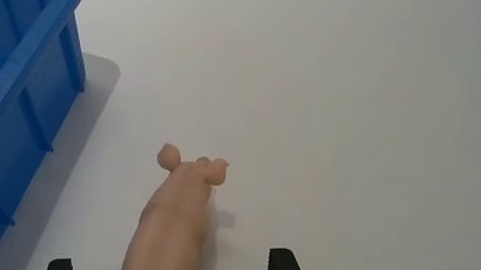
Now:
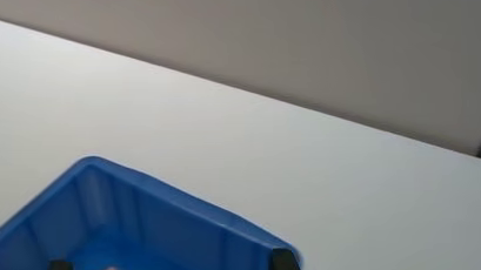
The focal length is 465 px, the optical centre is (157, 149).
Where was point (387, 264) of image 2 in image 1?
[197, 5]
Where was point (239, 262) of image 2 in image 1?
[24, 9]
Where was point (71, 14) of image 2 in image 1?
out of view
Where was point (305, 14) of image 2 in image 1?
out of view
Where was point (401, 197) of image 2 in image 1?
out of view
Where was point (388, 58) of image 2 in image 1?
out of view
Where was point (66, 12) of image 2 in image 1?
out of view
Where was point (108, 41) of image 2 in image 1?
out of view
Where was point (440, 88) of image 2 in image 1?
out of view
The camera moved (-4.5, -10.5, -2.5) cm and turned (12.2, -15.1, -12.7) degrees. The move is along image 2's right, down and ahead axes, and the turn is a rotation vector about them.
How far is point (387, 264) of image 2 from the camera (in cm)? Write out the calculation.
Match in image 1: (197, 5)
Lens distortion: small
Without the rotation = (197, 5) rotated by (-12.2, 15.1, 12.7) degrees = (343, 128)
Parallax in y = 128 − 264 = -136 px
Pixels from centre = 128 − 149 = -21 px
Depth = (focal length × move down − pixels from centre × move ahead) / parallax = (465 × (-10.5) − (-21) × (-2.5)) / (-136) = (-4882.5 − 52.5) / (-136) = -4935 / (-136) = 36.3 cm
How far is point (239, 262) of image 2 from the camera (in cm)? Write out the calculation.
Match in image 1: (24, 9)
Lens distortion: small
Without the rotation = (24, 9) rotated by (-12.2, 15.1, 12.7) degrees = (173, 104)
Parallax in y = 104 − 262 = -158 px
Pixels from centre = 104 − 149 = -45 px
Depth = (focal length × move down − pixels from centre × move ahead) / parallax = (465 × (-10.5) − (-45) × (-2.5)) / (-158) = (-4882.5 − 112.5) / (-158) = -4995 / (-158) = 31.6 cm
